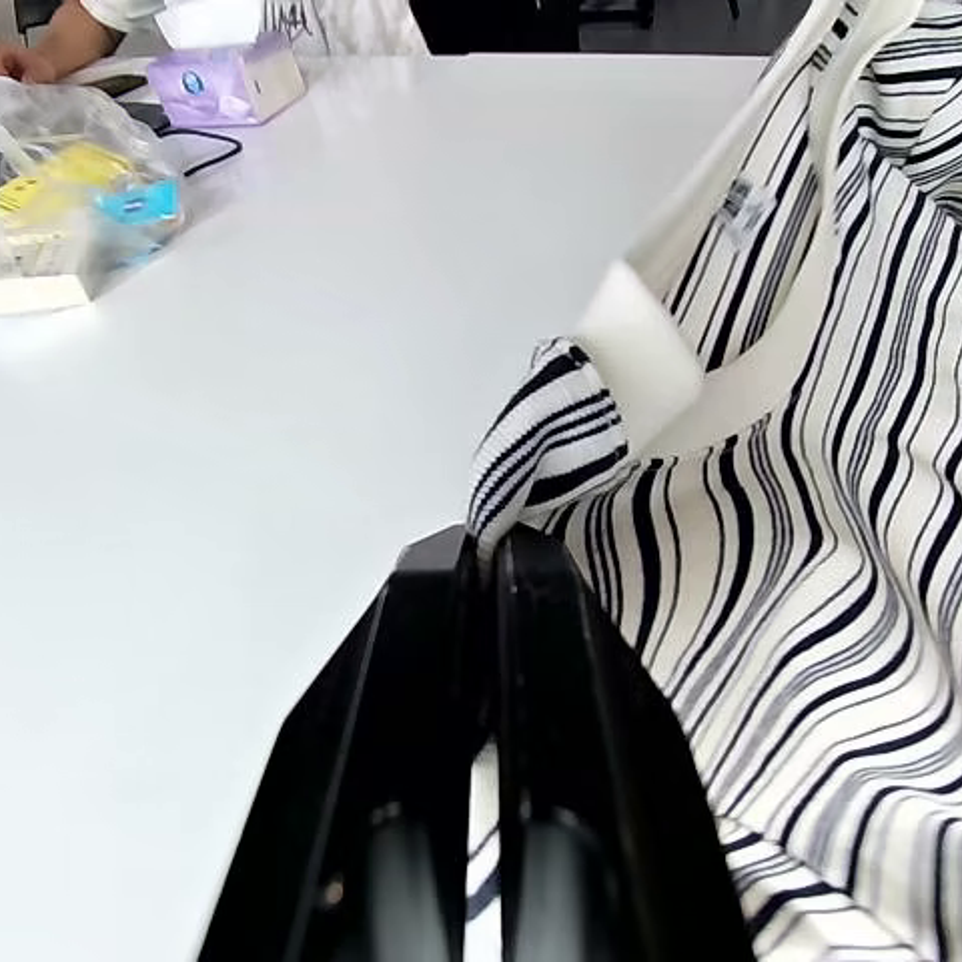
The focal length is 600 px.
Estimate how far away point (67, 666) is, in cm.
23.3
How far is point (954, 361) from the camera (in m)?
0.23
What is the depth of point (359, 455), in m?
0.28
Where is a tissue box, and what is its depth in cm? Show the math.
Location: (227, 85)
Edge pixels: (160, 98), (300, 71)
Size in pixels = sqrt((300 - 160)**2 + (98 - 71)**2) = 143 px
True size ~ 14.5 cm
Depth = focal length * true size / size in pixels = 600 * 14.5 / 143 = 60.8 cm
